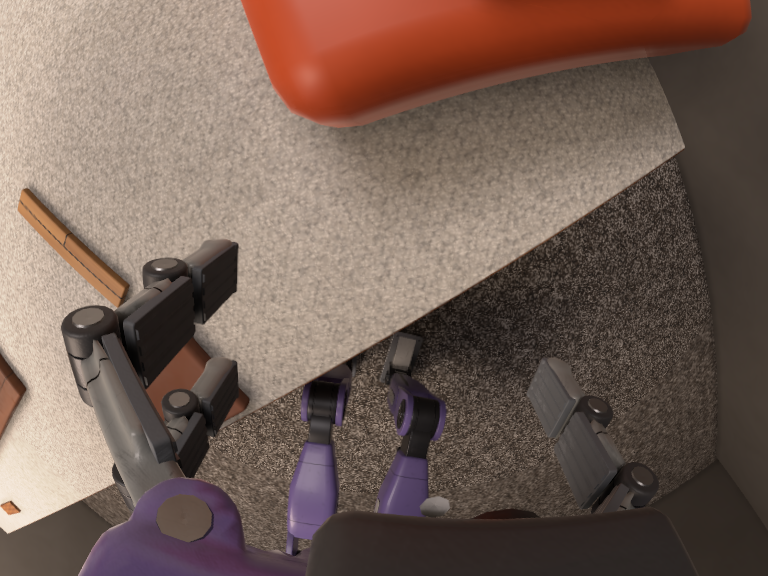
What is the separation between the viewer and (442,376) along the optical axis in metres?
1.286

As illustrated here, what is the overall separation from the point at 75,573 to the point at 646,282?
3703 mm

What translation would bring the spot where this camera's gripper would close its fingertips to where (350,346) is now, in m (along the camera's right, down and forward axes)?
(-0.035, 0.030, 0.213)

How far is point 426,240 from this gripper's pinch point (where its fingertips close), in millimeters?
187

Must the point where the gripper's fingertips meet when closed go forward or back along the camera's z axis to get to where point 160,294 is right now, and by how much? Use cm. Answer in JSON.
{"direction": "back", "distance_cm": 6.4}

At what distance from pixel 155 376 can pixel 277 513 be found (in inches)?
78.95

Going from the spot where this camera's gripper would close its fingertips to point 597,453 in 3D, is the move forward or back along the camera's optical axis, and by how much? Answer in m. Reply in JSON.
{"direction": "back", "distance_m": 0.053}

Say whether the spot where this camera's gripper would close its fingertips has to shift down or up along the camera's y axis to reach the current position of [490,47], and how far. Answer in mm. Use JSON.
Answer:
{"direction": "up", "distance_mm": 141}

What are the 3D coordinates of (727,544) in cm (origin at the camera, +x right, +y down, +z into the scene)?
(192.1, 143.4, 112.0)

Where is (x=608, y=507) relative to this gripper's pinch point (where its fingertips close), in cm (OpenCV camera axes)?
(5.8, 3.2, -7.4)

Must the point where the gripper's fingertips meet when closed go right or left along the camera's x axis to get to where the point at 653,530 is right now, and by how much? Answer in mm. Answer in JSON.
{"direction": "right", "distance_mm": 20}

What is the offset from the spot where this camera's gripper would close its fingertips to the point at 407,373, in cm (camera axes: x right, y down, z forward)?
(7.3, 24.7, 103.9)

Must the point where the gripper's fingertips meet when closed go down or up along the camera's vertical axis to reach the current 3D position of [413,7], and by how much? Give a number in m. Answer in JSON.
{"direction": "up", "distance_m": 0.152}

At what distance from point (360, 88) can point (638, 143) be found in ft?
0.911

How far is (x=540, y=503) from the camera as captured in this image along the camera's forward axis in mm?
1605

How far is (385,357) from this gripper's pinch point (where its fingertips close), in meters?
1.127

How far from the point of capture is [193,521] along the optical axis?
37 millimetres

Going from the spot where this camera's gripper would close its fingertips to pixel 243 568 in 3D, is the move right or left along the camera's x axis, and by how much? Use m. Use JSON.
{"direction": "left", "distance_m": 0.018}

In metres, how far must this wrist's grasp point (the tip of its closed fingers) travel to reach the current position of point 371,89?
0.122

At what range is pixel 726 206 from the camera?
809mm
